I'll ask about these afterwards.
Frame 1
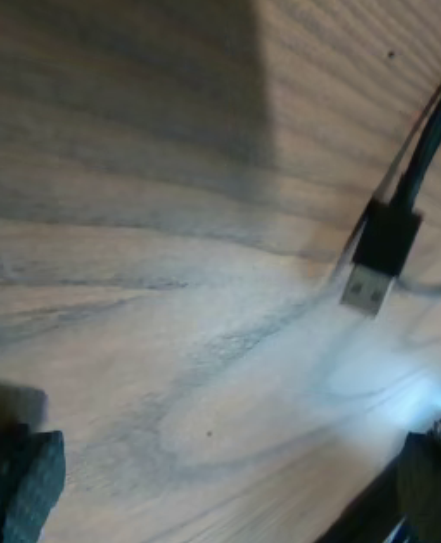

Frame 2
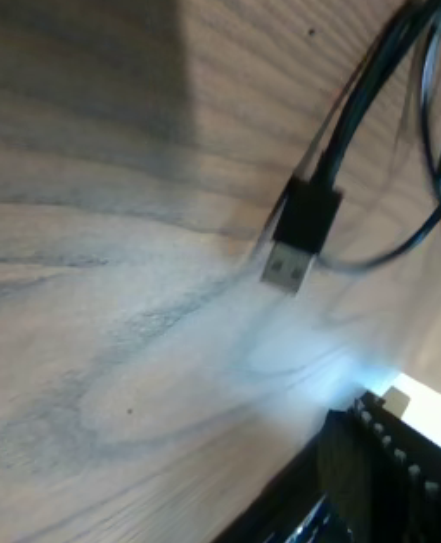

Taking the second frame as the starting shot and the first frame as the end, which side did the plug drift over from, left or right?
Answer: Left
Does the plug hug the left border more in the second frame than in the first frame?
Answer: Yes
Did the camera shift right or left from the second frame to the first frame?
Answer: Left
